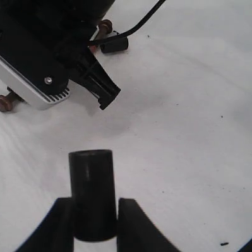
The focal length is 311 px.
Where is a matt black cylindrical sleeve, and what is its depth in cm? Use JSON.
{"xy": [91, 177], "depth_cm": 11.7}
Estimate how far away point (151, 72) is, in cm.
43.3
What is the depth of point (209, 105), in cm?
42.4
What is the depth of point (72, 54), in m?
0.249
